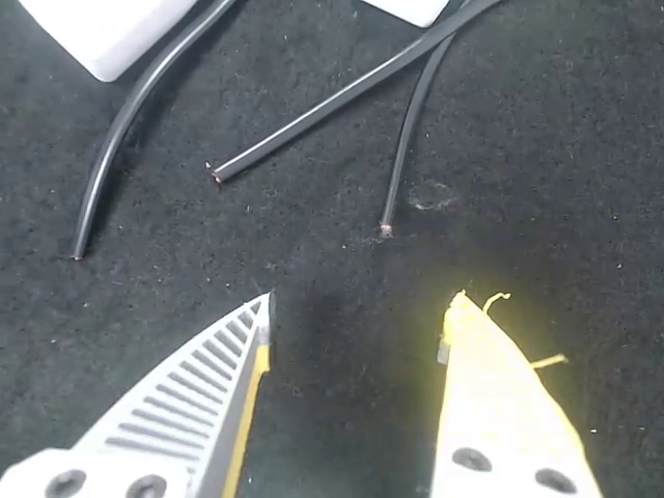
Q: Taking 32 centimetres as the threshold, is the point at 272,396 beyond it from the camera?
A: No.
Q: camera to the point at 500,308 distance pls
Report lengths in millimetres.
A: 157 millimetres.
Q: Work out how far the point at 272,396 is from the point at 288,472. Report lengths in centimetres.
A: 2.3 centimetres.
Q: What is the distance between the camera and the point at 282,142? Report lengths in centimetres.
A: 15.0 centimetres.
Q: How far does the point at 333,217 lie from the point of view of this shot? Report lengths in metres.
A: 0.152 metres.
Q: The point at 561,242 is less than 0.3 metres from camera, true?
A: Yes.
